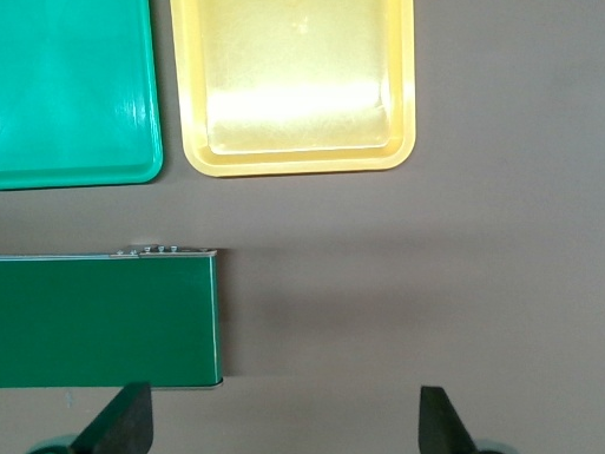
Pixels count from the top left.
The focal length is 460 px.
depth to point [177, 131] ... 54.7 centimeters
measured distance point [418, 395] to point [400, 427] ... 5.0 centimeters
depth at point [449, 379] ... 57.7 centimeters
sensor-to-point [418, 395] distance ... 58.2 centimeters
range to point [408, 280] ... 56.2 centimeters
